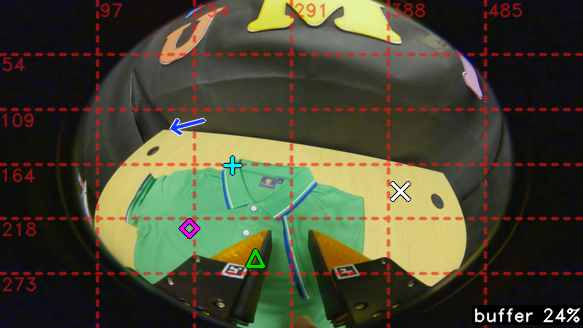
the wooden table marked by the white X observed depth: 26.0 cm
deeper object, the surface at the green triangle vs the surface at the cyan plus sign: the surface at the cyan plus sign
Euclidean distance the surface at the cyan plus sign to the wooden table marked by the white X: 37.4 cm
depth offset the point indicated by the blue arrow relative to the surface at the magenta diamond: 26.4 cm
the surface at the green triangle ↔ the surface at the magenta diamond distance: 15.3 cm
